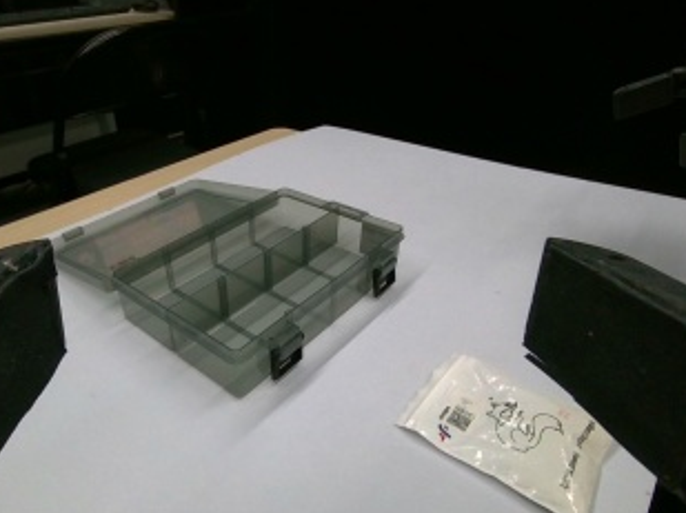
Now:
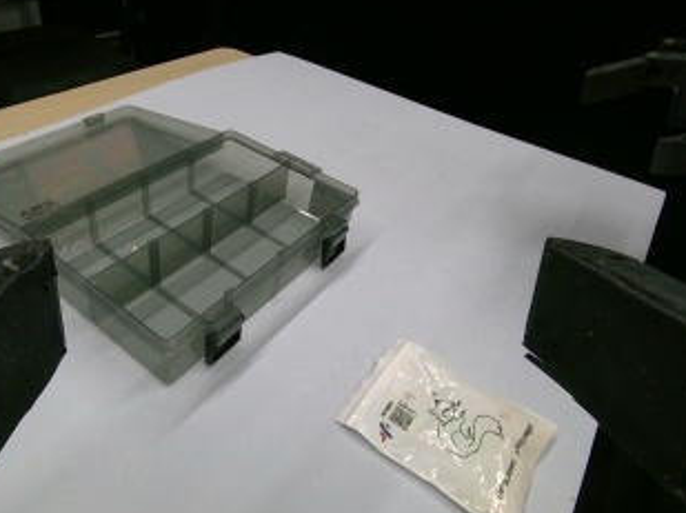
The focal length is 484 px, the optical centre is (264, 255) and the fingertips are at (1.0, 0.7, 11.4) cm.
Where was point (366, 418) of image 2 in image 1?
[424, 421]
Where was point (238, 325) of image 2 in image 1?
[299, 343]
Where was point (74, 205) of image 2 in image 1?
[152, 255]
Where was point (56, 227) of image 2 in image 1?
[139, 275]
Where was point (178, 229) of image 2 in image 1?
[241, 270]
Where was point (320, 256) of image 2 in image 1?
[372, 287]
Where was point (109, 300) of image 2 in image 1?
[190, 326]
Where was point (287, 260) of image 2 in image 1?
[340, 286]
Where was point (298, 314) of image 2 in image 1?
[355, 337]
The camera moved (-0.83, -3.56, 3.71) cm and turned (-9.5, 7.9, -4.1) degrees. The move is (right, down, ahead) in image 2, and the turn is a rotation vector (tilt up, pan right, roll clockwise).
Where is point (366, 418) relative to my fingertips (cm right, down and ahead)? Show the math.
In image 1: (424, 421)
Lens distortion: small
Corrected for the turn = (424, 421) rotated by (9.5, -7.9, 4.1) degrees = (339, 339)
Shift in y = 339 - 418 = -79 px
Pixels from centre = 339 - 255 = 84 px
Depth = (focal length × move down - pixels from centre × move ahead) / shift = (484 × (-3.56) - 84 × 3.71) / (-79) = (-1723.04 - 311.64) / (-79) = -2034.68 / (-79) = 25.8 cm
Right of the camera = (x - centre x) × depth / focal length = (366 - 264) × 25.8 / 484 = 5.4 cm
Down from the camera = (y - centre y) × depth / focal length = (418 - 255) × 25.8 / 484 = 8.7 cm
From the fingertips = (right, down, depth) - fingertips = (5.4, 8.7, 25.8) - (1.0, 0.7, 11.4) = (4.4, 8.0, 14.4) cm
If I closed now, would that point be between the fingertips? no
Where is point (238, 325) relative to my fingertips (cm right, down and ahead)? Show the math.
In image 1: (299, 343)
Lens distortion: small
Corrected for the turn = (299, 343) rotated by (9.5, -7.9, 4.1) degrees = (229, 262)
Shift in y = 262 - 325 = -63 px
Pixels from centre = 262 - 255 = 7 px
Depth = (focal length × move down - pixels from centre × move ahead) / shift = (484 × (-3.56) - 7 × 3.71) / (-63) = (-1723.04 - 25.97) / (-63) = -1749.01 / (-63) = 27.8 cm
Right of the camera = (x - centre x) × depth / focal length = (238 - 264) × 27.8 / 484 = -1.5 cm
Down from the camera = (y - centre y) × depth / focal length = (325 - 255) × 27.8 / 484 = 4.0 cm
From the fingertips = (right, down, depth) - fingertips = (-1.5, 4.0, 27.8) - (1.0, 0.7, 11.4) = (-2.5, 3.3, 16.4) cm
If I closed now, would that point be between the fingertips? no
